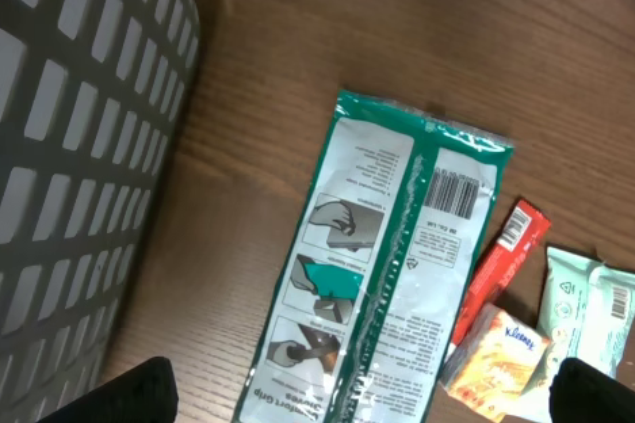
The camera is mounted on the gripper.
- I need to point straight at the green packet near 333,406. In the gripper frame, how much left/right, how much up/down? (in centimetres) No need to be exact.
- Left: 2 cm; down: 19 cm.
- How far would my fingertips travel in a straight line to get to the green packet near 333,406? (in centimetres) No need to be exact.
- About 24 cm.
